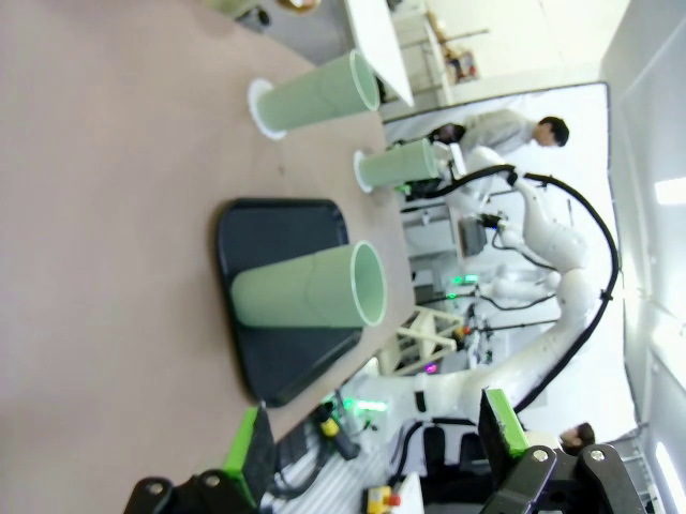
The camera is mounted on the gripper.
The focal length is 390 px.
- the spot at pixel (430, 286) depth value (cm): 260
- the spot at pixel (77, 54) depth value (cm): 26
- the spot at pixel (591, 175) depth value (cm): 300
- the spot at pixel (453, 59) depth value (cm): 360
- the spot at pixel (189, 151) depth value (cm): 40
